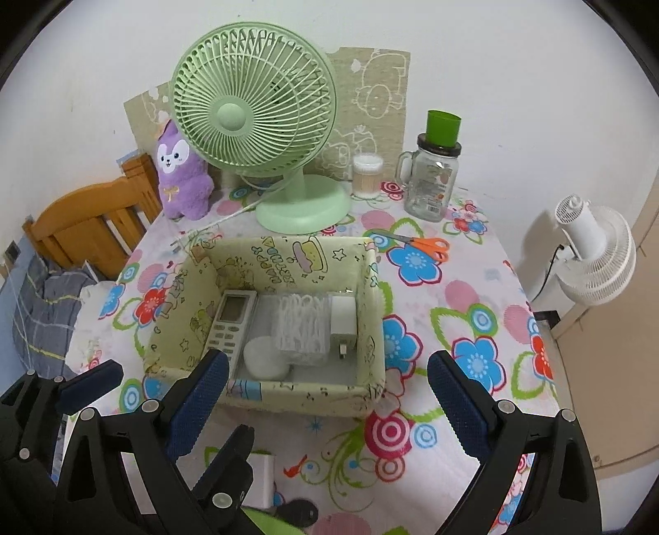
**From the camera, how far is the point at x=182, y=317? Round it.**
9 in

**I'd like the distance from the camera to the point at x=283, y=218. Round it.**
16 in

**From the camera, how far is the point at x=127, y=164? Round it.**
16 in

